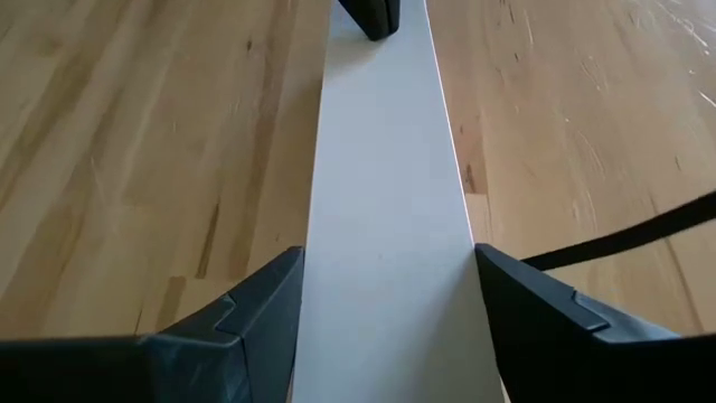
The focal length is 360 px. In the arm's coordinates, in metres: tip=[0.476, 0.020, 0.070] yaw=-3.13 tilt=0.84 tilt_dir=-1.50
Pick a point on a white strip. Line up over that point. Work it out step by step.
White strip: at (396, 345)
Going straight down, the gripper lands at: (393, 264)
Offset right in the image: about -0.001 m
Offset up in the image: about -0.024 m
Image right, in the arm's axes = (cos(yaw), sin(yaw)) = (cos(-3.13), sin(-3.13)) = (-1.000, -0.012)
Image up, in the arm's axes = (-sin(yaw), cos(yaw)) = (0.012, -1.000)
Move = offset right * image right + offset up * image up = -0.001 * (-1.000, -0.012) + (-0.024) * (0.012, -1.000) = (0.001, 0.024) m
New position = tip + move = (0.476, 0.020) + (0.001, 0.024) = (0.477, 0.044) m
Distance to move = sqrt(0.001^2 + 0.024^2) = 0.024 m
Already lined up (within 0.02 m)? 0.024 >= 0.02, so no
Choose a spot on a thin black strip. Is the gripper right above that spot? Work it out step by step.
Thin black strip: at (695, 213)
Going straight down, the gripper lands at: (393, 264)
Offset right in the image: about 0.163 m
Offset up in the image: about 0.049 m
Image right, in the arm's axes = (cos(yaw), sin(yaw)) = (cos(-3.13), sin(-3.13)) = (-1.000, -0.012)
Image up, in the arm's axes = (-sin(yaw), cos(yaw)) = (0.012, -1.000)
Move = offset right * image right + offset up * image up = 0.163 * (-1.000, -0.012) + 0.049 * (0.012, -1.000) = (-0.162, -0.051) m
New position = tip + move = (0.476, 0.020) + (-0.162, -0.051) = (0.314, -0.031) m
Distance to move = sqrt((-0.162)^2 + (-0.051)^2) = 0.170 m
Lined up (within 0.02 m)? 0.170 >= 0.02, so no
